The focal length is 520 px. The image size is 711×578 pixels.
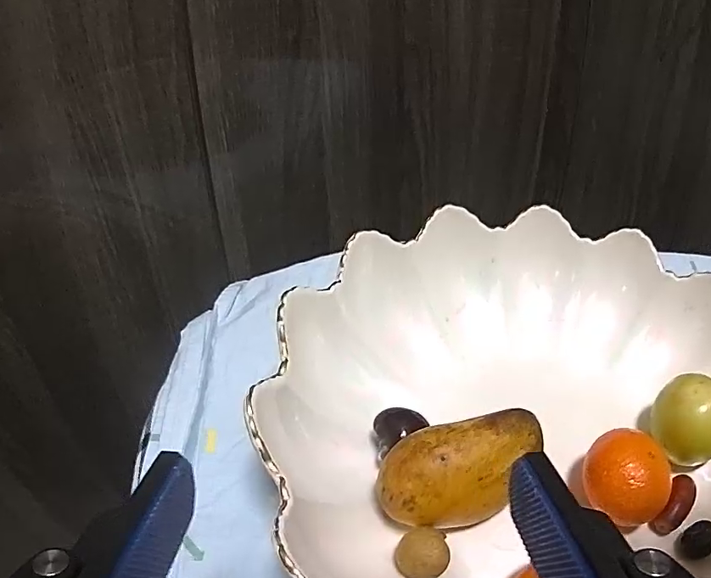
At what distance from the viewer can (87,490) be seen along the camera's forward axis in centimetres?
45.3

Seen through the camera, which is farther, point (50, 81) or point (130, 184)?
point (130, 184)

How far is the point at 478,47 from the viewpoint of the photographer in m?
0.486

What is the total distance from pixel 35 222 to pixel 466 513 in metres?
0.324

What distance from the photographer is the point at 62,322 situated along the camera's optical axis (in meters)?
0.362

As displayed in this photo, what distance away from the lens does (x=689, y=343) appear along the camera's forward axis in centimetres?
26.7

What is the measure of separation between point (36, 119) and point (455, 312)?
293mm

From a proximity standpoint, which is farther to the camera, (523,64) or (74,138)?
(523,64)

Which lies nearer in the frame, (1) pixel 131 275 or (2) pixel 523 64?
(1) pixel 131 275

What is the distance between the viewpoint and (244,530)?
217 mm

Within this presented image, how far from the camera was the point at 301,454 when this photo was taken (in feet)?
0.670

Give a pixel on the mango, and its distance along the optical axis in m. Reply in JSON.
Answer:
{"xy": [456, 468], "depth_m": 0.193}

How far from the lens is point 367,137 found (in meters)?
0.463

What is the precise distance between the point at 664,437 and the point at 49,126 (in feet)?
1.334

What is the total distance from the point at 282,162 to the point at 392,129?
0.386ft

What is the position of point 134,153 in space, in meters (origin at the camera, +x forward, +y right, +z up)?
(0.337, -0.155, 0.098)

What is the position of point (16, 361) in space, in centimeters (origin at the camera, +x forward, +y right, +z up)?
(34.7, -26.9, -5.3)

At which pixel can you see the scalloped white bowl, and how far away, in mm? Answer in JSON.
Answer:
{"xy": [527, 272], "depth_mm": 309}

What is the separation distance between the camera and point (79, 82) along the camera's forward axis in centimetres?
28.6
